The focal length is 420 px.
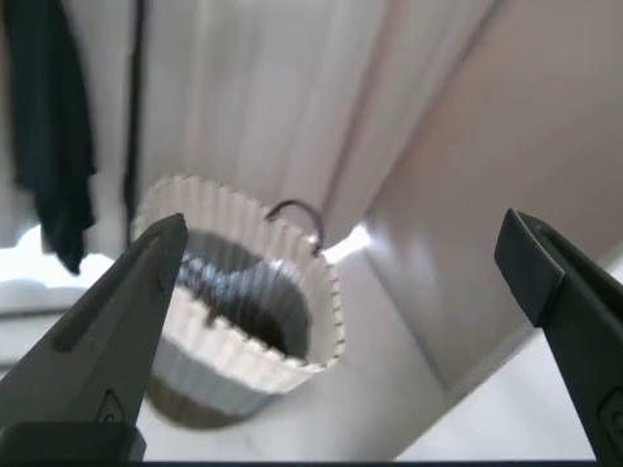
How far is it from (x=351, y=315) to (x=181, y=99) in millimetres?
827

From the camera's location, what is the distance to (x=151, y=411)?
38.27 inches

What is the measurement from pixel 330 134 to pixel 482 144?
0.461m

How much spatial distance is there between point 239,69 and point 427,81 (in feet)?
2.058

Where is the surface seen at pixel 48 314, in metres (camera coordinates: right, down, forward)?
(-0.700, 0.216, 1.105)

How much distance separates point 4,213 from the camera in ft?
3.588

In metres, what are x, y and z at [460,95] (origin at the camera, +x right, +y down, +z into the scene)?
(0.470, -0.439, 1.323)

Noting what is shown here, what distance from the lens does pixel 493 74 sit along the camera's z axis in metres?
1.223

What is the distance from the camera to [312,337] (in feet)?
2.956

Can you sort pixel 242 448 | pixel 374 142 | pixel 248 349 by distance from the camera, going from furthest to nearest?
pixel 374 142 > pixel 242 448 > pixel 248 349

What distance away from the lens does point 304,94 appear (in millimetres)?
1090

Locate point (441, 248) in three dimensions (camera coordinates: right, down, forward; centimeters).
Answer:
(43.1, 4.8, 138.9)

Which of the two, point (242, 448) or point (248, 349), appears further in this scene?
point (242, 448)

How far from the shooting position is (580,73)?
1018mm

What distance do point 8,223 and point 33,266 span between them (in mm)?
132

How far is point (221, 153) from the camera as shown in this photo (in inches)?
44.13

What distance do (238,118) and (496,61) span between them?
0.769 metres

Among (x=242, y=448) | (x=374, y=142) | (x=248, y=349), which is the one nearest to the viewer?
(x=248, y=349)

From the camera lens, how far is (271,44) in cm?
96.4

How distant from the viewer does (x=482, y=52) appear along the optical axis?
4.114ft

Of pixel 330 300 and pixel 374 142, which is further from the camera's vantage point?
pixel 374 142

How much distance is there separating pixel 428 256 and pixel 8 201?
1248 millimetres
